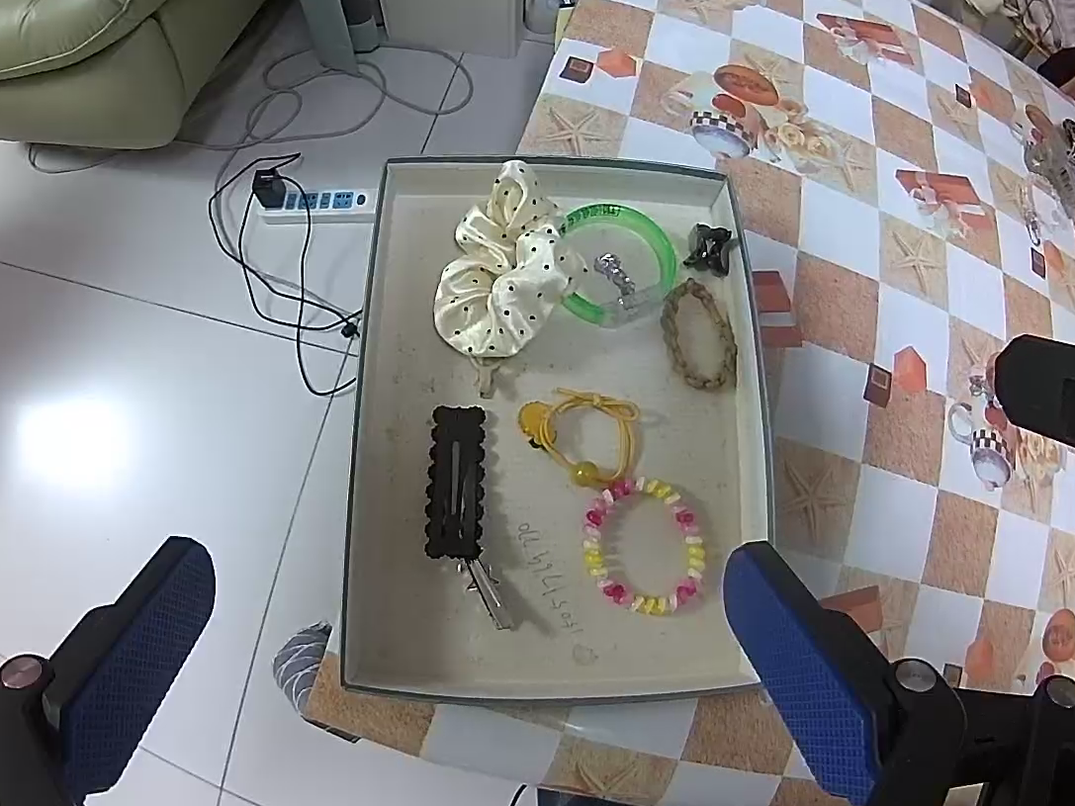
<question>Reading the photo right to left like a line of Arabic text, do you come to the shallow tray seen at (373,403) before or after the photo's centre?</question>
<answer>After.</answer>
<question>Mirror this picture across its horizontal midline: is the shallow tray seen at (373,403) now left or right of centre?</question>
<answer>Left.</answer>
